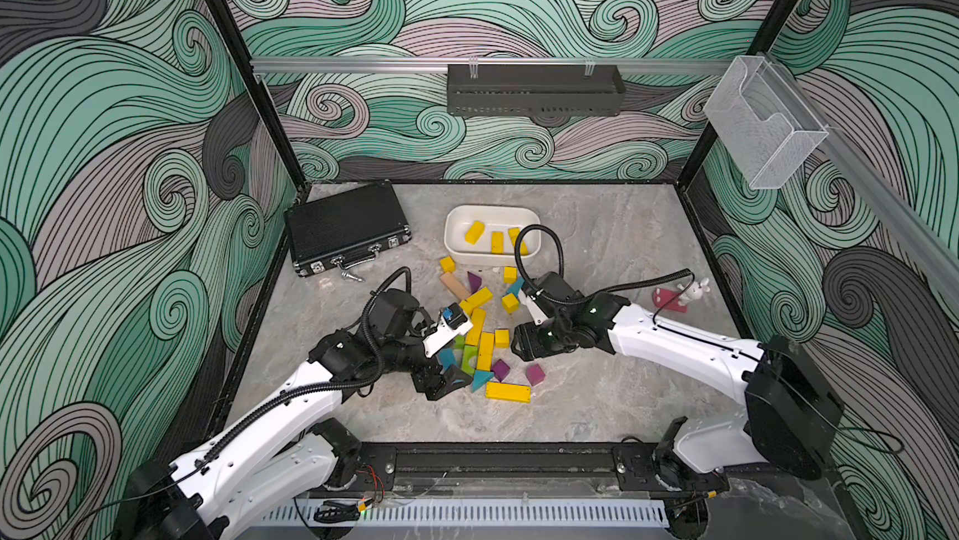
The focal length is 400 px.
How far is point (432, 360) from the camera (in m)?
0.660
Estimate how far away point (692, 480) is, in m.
0.638
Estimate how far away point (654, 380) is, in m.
0.858
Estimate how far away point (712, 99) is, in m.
0.973
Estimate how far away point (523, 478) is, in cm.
73.9
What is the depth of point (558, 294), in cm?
65.8
